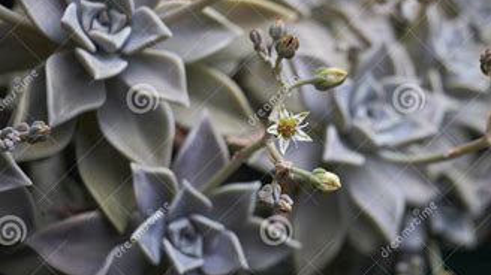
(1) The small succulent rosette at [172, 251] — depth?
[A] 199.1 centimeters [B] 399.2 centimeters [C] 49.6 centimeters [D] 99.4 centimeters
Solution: C
